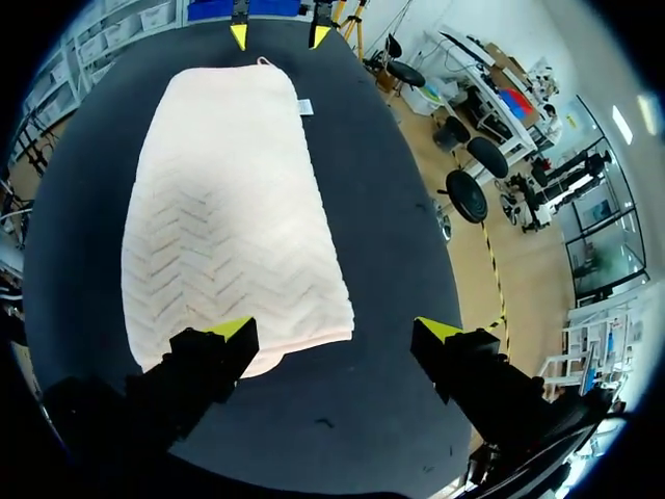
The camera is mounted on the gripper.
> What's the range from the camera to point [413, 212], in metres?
about 0.260 m
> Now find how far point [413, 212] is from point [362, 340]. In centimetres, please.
about 16.3 cm
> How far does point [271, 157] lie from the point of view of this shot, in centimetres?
about 19.9 cm
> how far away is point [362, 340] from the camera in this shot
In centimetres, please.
about 19.3 cm
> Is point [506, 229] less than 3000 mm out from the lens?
yes
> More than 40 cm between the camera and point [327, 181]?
no
